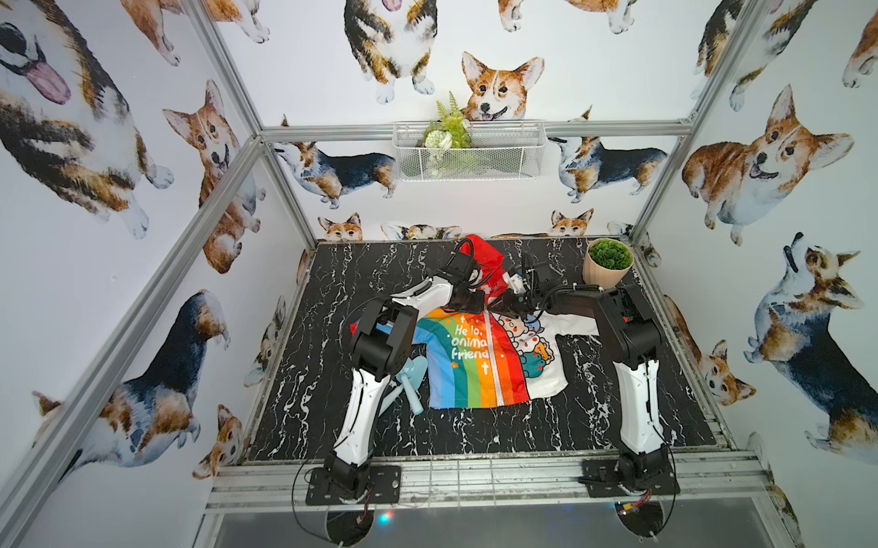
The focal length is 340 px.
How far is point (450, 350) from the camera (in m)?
0.951
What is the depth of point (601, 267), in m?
1.009
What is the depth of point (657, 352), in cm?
60.7
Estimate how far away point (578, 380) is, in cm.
90.7
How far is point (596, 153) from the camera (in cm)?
104.3
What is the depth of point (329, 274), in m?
1.152
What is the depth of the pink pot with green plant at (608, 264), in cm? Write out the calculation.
Edge pixels: (583, 264), (632, 264)
Physical size ≈ 14.4 cm
Size in the image = 632 − 583 = 49 px
Distance = focal length × physical size / size in the image = 340 × 14.4 / 49 = 99.9 cm
